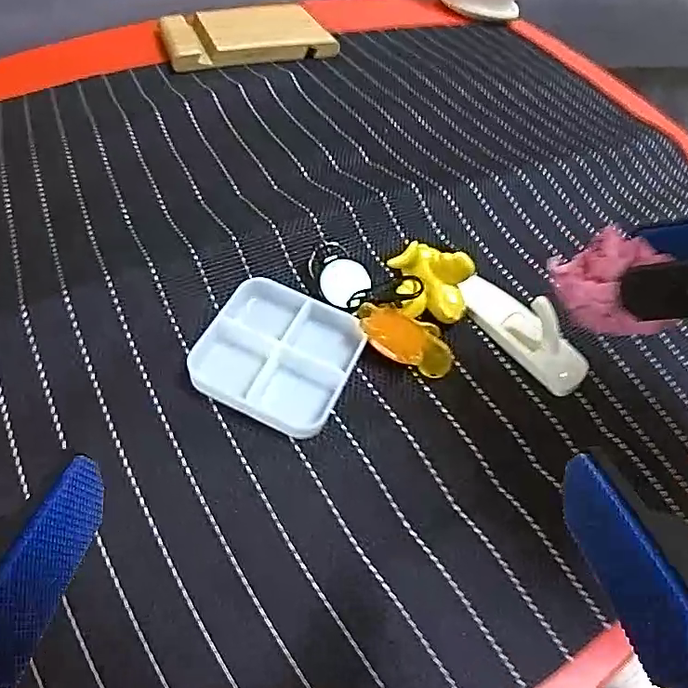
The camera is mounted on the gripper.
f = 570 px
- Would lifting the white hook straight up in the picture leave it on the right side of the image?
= yes
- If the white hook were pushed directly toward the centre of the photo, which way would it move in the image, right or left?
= left
